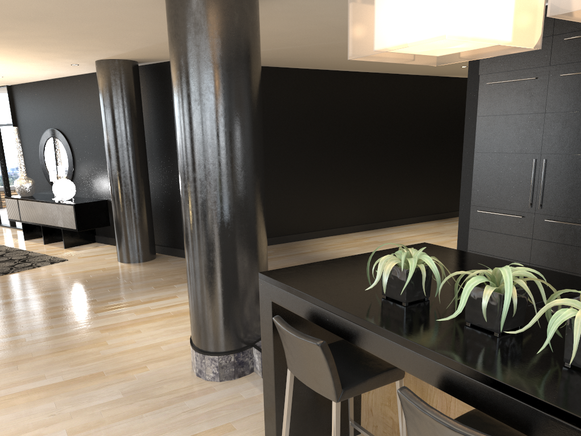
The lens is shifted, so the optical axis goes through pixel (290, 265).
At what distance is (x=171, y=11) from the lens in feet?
10.3

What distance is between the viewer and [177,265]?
7.02 m

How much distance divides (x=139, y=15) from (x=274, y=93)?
361 centimetres

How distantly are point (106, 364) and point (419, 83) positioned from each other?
25.0ft

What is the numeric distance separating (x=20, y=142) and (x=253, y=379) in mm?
7438

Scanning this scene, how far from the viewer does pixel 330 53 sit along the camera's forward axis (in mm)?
6467

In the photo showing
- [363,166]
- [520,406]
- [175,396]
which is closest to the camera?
[520,406]

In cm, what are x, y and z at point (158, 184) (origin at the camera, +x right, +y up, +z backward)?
(-197, 121, -744)

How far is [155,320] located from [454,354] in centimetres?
385

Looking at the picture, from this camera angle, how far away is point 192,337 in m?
3.78

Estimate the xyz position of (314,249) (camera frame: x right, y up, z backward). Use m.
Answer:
(0.38, 0.26, -7.80)

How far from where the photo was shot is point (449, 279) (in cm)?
233

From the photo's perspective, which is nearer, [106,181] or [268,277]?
[268,277]

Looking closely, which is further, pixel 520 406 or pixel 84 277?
pixel 84 277

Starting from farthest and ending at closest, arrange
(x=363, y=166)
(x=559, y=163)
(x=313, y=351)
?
1. (x=363, y=166)
2. (x=559, y=163)
3. (x=313, y=351)

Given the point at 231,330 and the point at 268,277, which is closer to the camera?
the point at 268,277

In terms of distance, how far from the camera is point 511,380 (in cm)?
138

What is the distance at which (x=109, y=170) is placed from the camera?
6928 millimetres

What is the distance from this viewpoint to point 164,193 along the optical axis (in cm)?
740

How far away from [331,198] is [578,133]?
190 inches

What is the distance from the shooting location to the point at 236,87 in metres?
3.27

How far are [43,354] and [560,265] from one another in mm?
4506

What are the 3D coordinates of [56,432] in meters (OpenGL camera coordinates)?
(-1.44, -1.02, -3.07)
